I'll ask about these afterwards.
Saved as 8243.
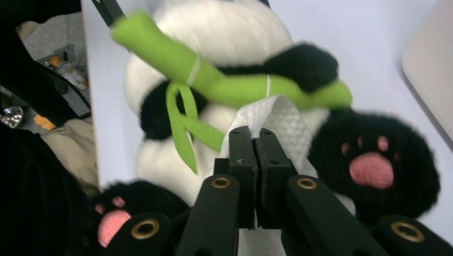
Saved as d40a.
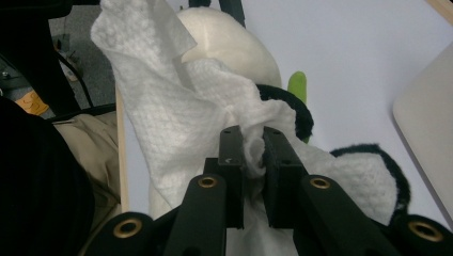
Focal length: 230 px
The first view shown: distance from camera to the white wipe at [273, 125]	10.7cm
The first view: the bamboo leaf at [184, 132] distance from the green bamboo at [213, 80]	3.8cm
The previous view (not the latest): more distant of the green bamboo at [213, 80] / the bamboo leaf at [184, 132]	the green bamboo
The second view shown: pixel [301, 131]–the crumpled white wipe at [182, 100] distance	8.1cm
